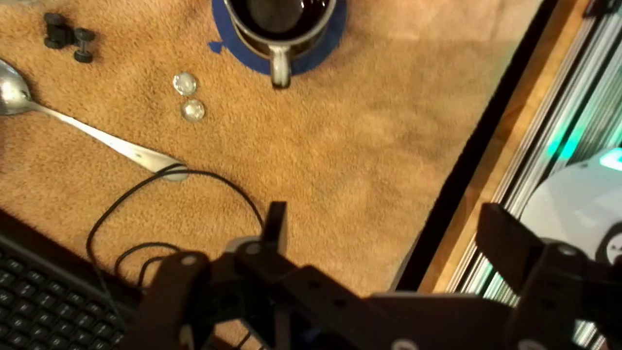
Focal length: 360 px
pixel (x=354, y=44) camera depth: 12.8 inches
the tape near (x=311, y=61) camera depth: 11.7 inches
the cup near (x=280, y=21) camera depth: 12.0 inches
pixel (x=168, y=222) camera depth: 13.6 inches
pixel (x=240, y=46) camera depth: 11.3 inches
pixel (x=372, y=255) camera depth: 15.5 inches
